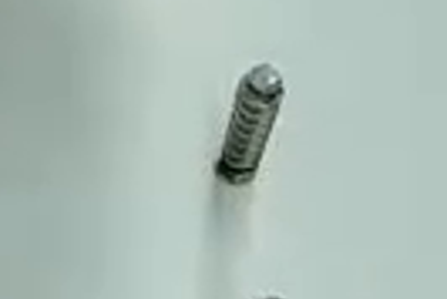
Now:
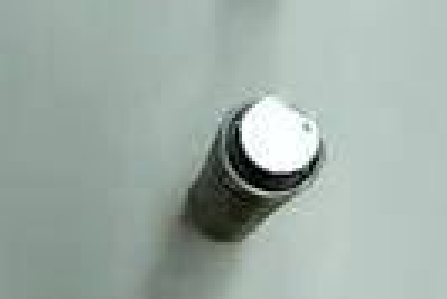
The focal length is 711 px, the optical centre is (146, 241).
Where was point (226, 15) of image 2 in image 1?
[207, 253]
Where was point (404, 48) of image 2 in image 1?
[323, 249]
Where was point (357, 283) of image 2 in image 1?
out of view
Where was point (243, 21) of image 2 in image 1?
[219, 256]
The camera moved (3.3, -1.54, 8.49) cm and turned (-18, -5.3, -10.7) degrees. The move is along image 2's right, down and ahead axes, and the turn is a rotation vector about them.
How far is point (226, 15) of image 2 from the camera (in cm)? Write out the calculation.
Same point in image 1: (207, 253)
Lens distortion: too large to triangulate
Depth ≈ 16.0 cm
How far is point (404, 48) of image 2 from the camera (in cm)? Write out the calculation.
Same point in image 1: (323, 249)
Lens distortion: too large to triangulate
Depth ≈ 16.1 cm
